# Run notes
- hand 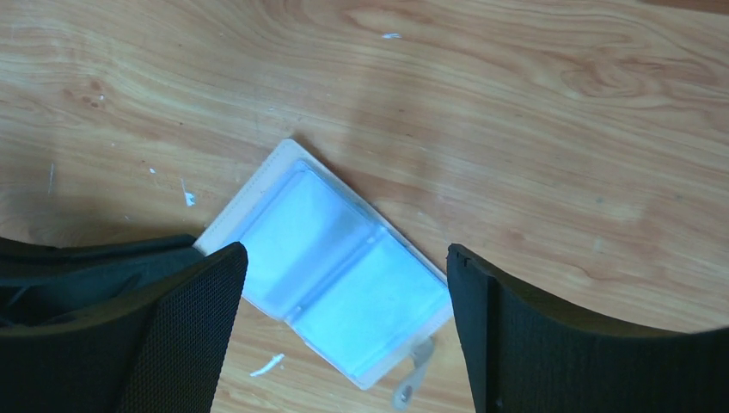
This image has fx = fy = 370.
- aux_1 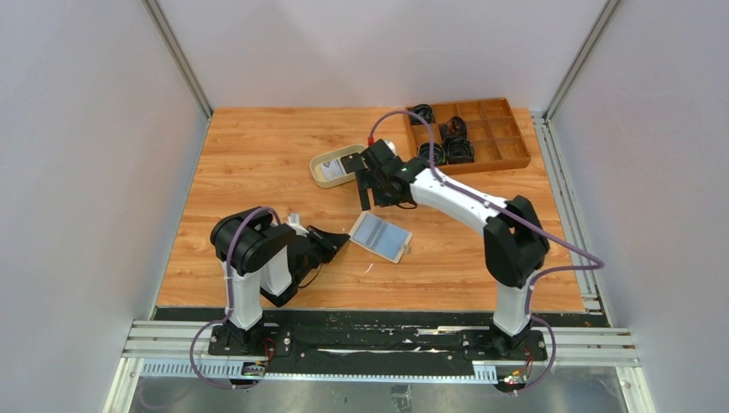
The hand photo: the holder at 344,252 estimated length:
17.7 cm.
